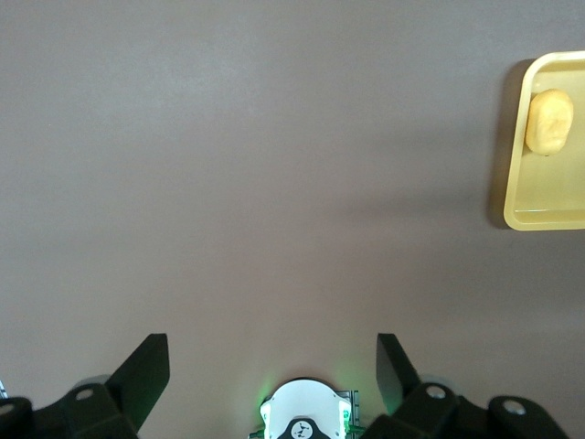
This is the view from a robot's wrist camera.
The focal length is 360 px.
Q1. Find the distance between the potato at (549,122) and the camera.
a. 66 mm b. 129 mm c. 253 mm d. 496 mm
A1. d.

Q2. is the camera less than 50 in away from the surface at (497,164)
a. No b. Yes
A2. b.

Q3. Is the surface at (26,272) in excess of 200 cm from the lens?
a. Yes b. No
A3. b.

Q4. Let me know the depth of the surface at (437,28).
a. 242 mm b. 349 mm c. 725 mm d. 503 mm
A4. d.

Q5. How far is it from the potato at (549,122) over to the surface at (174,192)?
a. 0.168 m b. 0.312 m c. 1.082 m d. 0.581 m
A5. d.

